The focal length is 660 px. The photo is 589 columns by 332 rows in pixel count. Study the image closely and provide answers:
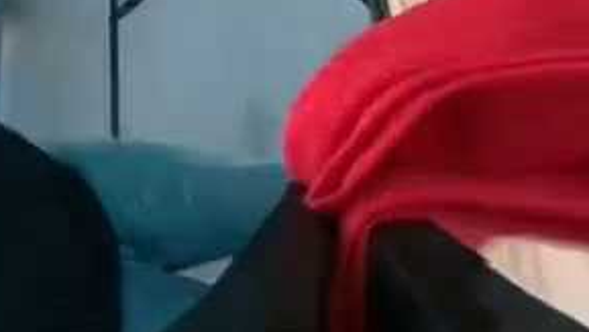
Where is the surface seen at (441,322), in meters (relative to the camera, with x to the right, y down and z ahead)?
(0.014, 0.015, 0.064)

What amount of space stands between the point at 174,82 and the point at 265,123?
539 millimetres

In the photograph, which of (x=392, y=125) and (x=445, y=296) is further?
(x=392, y=125)

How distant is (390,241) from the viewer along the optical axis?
0.082 m

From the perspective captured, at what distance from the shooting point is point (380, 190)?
98mm

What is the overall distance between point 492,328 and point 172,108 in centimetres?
220.7

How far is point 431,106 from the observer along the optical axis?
0.337 feet

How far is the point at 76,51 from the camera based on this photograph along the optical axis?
114.36 inches

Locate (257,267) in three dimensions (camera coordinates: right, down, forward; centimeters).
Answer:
(-0.4, 1.1, 7.4)

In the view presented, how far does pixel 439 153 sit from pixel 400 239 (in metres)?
0.029

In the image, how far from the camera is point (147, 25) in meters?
2.424

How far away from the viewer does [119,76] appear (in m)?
2.562

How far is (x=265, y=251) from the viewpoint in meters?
0.078

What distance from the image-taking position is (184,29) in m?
2.210

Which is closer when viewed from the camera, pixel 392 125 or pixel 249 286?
pixel 249 286

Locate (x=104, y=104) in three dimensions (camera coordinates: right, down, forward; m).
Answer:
(-0.769, -0.249, 2.636)

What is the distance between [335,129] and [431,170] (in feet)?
0.056

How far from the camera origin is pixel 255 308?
0.213 ft

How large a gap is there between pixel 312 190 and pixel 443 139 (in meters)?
0.024
